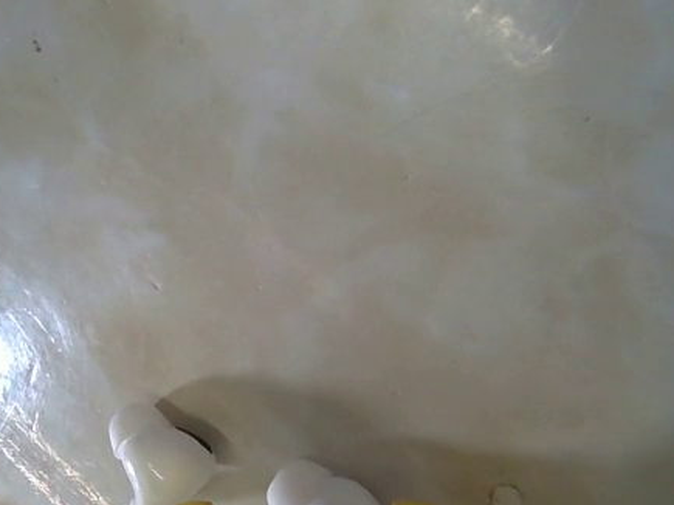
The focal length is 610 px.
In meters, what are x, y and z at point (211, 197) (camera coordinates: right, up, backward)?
(-0.021, 0.009, -0.103)

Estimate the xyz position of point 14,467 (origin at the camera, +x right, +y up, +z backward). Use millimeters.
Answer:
(-85, -56, -151)

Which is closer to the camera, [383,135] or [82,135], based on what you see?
[383,135]

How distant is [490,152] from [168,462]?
0.255ft

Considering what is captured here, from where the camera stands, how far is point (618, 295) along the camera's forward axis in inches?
3.18

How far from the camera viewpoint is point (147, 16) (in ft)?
0.326

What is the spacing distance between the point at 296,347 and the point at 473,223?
3.7cm

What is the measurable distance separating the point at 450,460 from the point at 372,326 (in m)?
0.025

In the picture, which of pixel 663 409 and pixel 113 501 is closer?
pixel 663 409

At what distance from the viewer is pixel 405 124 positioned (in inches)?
3.42

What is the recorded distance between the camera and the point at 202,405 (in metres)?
0.116

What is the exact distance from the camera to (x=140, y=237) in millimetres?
112

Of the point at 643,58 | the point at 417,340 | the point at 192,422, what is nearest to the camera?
the point at 643,58

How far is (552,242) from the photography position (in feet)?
0.271

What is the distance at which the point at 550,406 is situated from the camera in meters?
0.088

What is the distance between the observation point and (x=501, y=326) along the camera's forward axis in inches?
3.48

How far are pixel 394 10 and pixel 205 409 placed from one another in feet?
0.256

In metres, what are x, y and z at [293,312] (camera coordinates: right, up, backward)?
(-0.007, -0.010, -0.102)

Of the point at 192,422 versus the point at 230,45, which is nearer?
the point at 230,45

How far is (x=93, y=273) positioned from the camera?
0.120 meters

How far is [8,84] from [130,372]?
0.061 metres

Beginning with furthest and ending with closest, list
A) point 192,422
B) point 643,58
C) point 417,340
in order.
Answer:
point 192,422, point 417,340, point 643,58

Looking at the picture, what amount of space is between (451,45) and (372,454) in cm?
6.5
